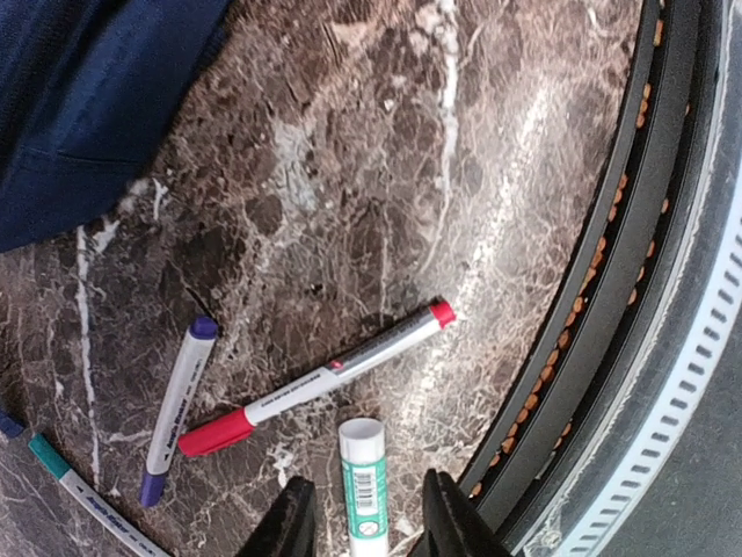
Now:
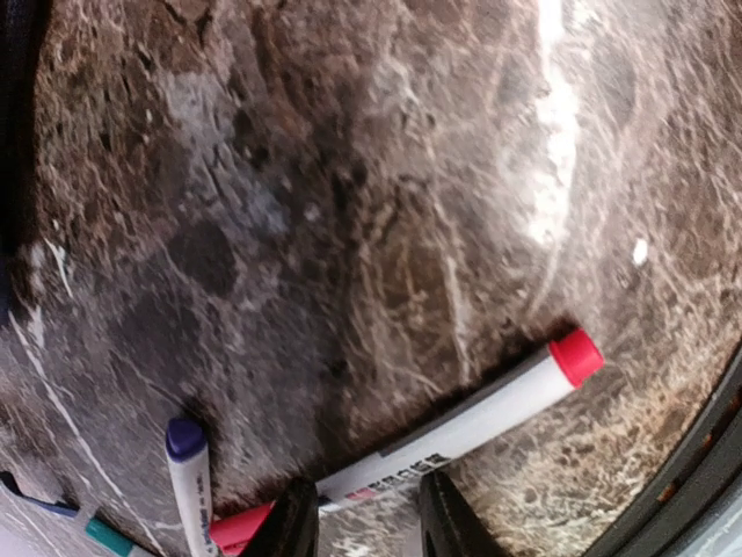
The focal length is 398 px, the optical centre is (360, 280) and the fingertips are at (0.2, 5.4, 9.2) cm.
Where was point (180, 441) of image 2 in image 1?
[204, 324]
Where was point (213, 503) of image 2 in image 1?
[193, 397]
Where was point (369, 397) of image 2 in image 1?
[328, 311]
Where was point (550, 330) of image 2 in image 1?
[428, 286]
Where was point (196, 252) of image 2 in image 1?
[262, 210]
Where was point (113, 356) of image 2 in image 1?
[167, 265]
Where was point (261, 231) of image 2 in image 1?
[301, 207]
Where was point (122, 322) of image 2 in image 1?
[189, 241]
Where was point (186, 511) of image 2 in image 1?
[171, 398]
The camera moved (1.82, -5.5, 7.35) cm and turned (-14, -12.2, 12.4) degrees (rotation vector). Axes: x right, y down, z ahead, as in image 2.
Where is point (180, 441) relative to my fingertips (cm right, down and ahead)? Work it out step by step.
Match in image 1: (204, 324)
Lens distortion: large, but it has little effect on this depth
Without the rotation = (204, 324) rotated by (14, 12.2, -12.4) degrees = (298, 249)
Shift in y = 249 - 441 = -192 px
Pixels from centre = 249 - 280 = -31 px
Depth = (focal length × move down - pixels from centre × move ahead) / shift = (398 × (-5.5) - (-31) × 7.35) / (-192) = (-2189 - (-227.85)) / (-192) = -1961.15 / (-192) = 10.2 cm
Right of the camera ≈ -5.3 cm
Down from the camera ≈ 4.7 cm
From the fingertips = (right, down, depth) - fingertips = (-5.3, 4.7, 10.2) - (0.2, 5.4, 9.2) = (-5.5, -0.7, 1.0) cm
Between the fingers? no
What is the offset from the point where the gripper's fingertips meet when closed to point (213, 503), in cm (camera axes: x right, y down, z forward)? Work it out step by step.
Match in image 1: (193, 397)
Lens distortion: too large to triangulate
Depth by eye ≈ 12.3 cm
Right of the camera ≈ -5.4 cm
Down from the camera ≈ 8.1 cm
From the fingertips = (right, down, depth) - fingertips = (-5.4, 8.1, 12.3) - (0.2, 5.4, 9.2) = (-5.6, 2.7, 3.1) cm
Between the fingers? no
